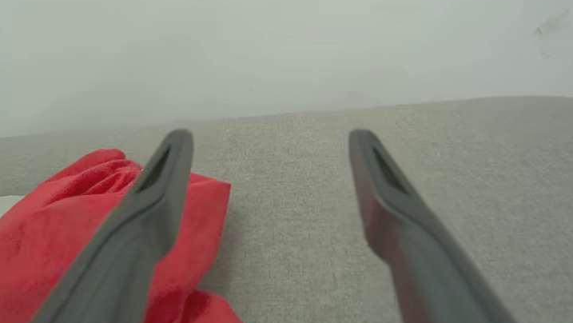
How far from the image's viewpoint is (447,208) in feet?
0.912

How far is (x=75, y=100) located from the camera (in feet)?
2.007

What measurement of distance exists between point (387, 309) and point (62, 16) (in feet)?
1.908

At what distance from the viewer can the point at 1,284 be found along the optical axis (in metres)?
0.147

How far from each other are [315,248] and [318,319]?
1.90 inches

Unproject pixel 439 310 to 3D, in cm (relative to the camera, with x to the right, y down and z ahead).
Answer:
(2.4, 2.4, 6.6)

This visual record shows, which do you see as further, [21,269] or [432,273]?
[21,269]

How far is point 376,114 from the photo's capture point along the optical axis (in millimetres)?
414

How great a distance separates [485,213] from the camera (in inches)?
10.72

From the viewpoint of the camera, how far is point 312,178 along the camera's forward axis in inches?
12.36

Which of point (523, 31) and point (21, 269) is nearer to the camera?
point (21, 269)

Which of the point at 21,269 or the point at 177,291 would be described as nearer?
the point at 21,269

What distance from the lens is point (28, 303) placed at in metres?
0.147

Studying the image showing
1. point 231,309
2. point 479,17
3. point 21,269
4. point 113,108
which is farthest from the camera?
point 113,108

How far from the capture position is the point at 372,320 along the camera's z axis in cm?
21.3

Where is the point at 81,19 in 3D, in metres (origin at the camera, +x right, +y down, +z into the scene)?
(-0.304, -0.210, 0.541)

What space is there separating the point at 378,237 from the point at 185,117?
1.888 ft

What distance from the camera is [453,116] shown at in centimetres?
40.0

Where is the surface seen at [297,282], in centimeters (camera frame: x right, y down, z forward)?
(0.6, 6.9, 23.4)

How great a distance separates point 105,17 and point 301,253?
48.1 centimetres

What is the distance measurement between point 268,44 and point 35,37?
0.361 meters

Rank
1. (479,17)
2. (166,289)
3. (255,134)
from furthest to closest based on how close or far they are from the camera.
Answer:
(479,17)
(255,134)
(166,289)

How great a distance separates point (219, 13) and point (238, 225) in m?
0.373
